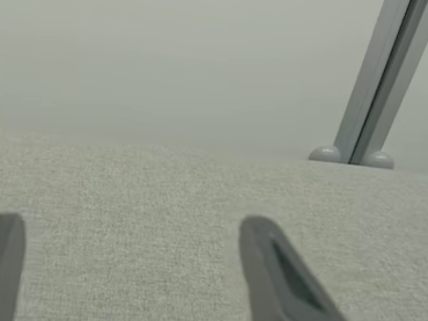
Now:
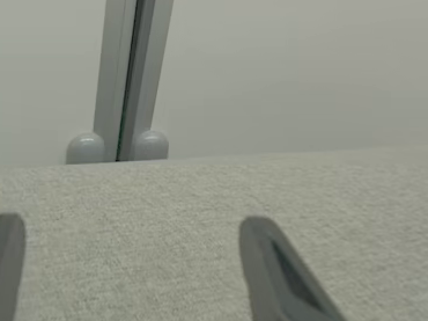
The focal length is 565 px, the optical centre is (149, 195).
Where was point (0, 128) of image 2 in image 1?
[266, 129]
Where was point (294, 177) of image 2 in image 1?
out of view
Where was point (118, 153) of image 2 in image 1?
[349, 163]
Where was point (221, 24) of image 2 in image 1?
out of view
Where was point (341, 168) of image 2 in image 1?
out of view
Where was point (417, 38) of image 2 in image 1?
out of view
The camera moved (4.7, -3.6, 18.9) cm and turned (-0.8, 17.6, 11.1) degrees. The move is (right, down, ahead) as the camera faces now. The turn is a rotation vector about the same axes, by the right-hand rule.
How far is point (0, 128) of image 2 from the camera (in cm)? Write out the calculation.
Same point in image 1: (266, 129)
Lens distortion: small
Without the rotation = (266, 129) rotated by (0.8, -17.6, -11.1) degrees = (76, 118)
Parallax in x = 76 − 0 = 76 px
Pixels from centre = 76 − 149 = -73 px
Depth = (focal length × move right − pixels from centre × move ahead) / parallax = (565 × 4.7 − (-73) × 18.9) / 76 = (2655.5 − (-1379.7)) / 76 = 4035.2 / 76 = 53.1 cm
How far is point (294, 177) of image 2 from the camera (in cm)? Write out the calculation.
Same point in image 1: out of view, so can't triangulate
Depth by eye ≈ 28.0 cm
